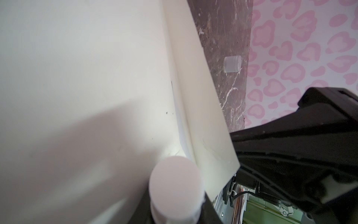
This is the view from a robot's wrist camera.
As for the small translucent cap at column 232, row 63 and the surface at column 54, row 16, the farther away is the small translucent cap at column 232, row 63.
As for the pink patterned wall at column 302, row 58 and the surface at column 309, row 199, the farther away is the pink patterned wall at column 302, row 58.
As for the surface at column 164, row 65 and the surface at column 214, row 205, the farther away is the surface at column 214, row 205.
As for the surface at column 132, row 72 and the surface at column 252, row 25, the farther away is the surface at column 252, row 25.
